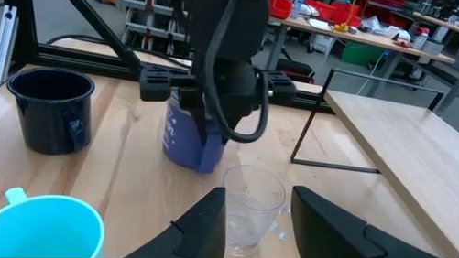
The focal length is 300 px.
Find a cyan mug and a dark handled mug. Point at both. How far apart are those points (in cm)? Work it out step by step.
Cyan mug: pixel (48, 227), depth ≈ 25.3 cm
Dark handled mug: pixel (51, 91), depth ≈ 42.5 cm
Gap across the image ≈ 18.0 cm
Depth gap = 42.5 - 25.3 = 17.2 cm
Straight-line distance = √(gap across the image² + depth gap²) = √(18.0² + 17.2²) = 24.9 cm
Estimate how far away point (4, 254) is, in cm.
22.7
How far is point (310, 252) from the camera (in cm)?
8.5
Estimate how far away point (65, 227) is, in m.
0.257
